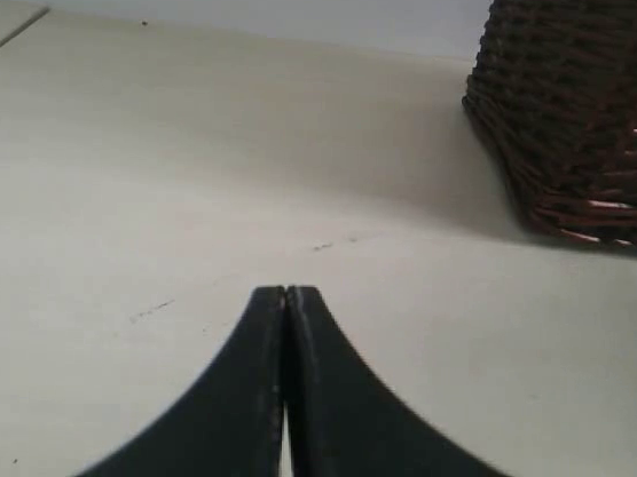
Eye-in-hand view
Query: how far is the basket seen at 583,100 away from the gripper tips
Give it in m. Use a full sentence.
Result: Measured at the fingertips, my distance to the basket seen at 583,100 is 0.33 m.
